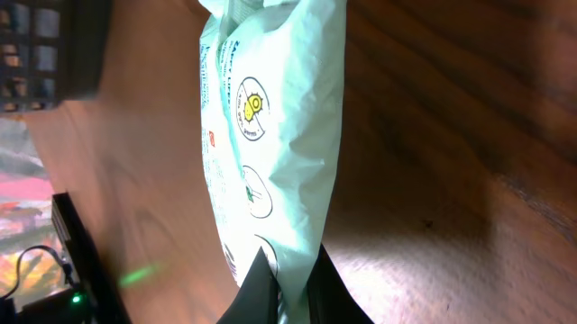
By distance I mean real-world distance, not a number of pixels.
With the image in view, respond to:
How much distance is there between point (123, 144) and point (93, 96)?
9.3 centimetres

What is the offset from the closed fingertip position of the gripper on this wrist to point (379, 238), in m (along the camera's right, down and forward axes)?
(0.044, 0.002, 0.041)

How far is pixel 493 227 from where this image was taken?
0.106 meters

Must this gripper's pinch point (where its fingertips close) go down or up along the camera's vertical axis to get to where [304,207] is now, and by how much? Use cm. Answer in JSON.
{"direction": "up", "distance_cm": 2.3}

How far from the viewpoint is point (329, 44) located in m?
0.067

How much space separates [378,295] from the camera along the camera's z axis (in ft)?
0.457

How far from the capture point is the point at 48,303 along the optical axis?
385 millimetres

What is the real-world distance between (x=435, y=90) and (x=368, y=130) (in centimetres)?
3.2

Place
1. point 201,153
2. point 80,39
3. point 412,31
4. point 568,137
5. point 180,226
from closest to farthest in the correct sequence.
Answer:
point 568,137 → point 412,31 → point 201,153 → point 180,226 → point 80,39

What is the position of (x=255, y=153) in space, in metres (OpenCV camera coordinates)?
(-0.008, -0.002, 0.077)

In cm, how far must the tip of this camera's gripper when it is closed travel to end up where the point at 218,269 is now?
14.8

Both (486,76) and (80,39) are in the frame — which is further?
(80,39)

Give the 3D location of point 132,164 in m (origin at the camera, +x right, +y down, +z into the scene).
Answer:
(-0.163, 0.004, 0.308)

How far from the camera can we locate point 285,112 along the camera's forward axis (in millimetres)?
69

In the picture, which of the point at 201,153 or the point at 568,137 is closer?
the point at 568,137

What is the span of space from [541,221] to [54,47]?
15.05 inches

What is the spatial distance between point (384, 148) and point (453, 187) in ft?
0.102

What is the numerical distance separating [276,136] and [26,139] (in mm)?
974

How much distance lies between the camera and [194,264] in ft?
0.812

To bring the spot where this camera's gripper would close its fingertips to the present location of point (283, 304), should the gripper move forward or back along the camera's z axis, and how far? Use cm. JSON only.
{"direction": "back", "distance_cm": 1.8}

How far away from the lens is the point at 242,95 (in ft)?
0.259

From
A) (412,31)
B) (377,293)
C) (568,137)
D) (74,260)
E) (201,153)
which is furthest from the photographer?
(74,260)

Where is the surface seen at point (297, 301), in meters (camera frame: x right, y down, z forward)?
(0.003, 0.037, 0.076)

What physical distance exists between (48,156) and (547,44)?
722 millimetres

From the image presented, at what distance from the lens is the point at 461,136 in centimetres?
11.0

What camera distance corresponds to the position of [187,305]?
0.264 metres

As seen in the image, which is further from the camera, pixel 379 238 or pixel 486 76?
pixel 379 238
